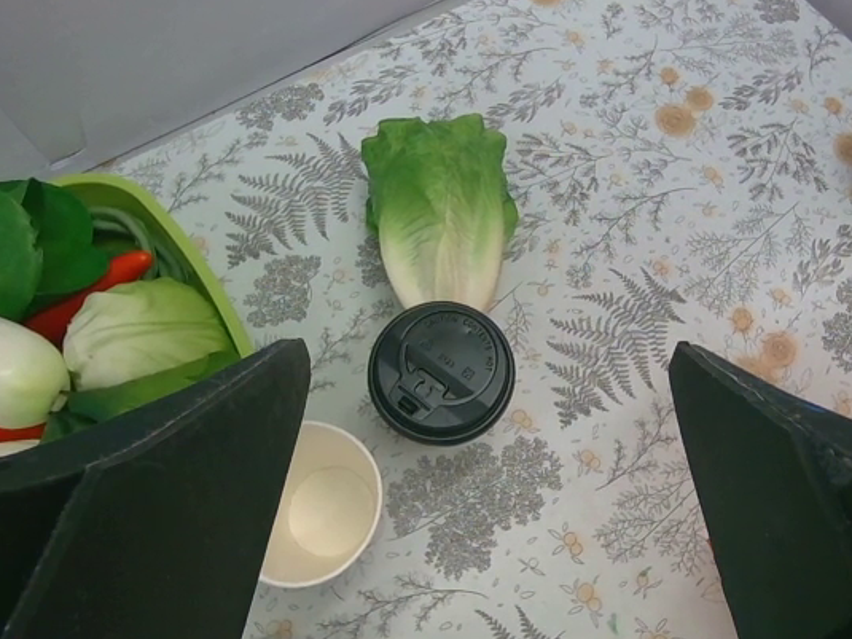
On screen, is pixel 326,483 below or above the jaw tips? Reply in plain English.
Pixel 326,483 appears below the jaw tips in the camera image.
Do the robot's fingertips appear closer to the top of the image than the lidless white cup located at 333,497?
Yes.
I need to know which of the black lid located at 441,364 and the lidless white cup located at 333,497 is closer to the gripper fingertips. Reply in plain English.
That's the black lid.
